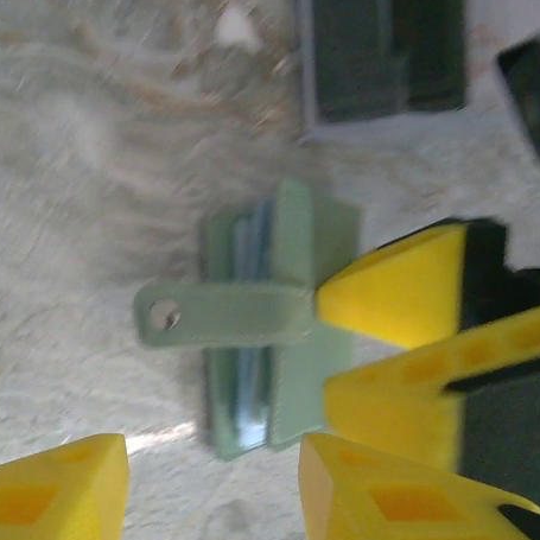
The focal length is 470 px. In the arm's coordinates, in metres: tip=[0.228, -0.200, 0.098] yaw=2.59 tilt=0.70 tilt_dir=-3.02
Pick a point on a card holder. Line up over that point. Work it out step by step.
Card holder: at (290, 342)
Spot straight below the gripper: (78, 373)
Error right in the image ≈ 0.075 m
Error up in the image ≈ 0.008 m
Image right, in the arm's axes = (cos(yaw), sin(yaw)) = (cos(2.59), sin(2.59)) = (-0.852, 0.524)
Image up, in the arm's axes = (-sin(yaw), cos(yaw)) = (-0.524, -0.852)
Move = error right × image right + error up × image up = 0.075 × (-0.852, 0.524) + 0.008 × (-0.524, -0.852) = (-0.068, 0.032) m
New position = tip + move = (0.228, -0.200) + (-0.068, 0.032) = (0.160, -0.168) m
Length of the move = √((-0.068)² + 0.032²) = 0.075 m
Lined up already (within 0.02 m)? 0.075 ≥ 0.02, so no
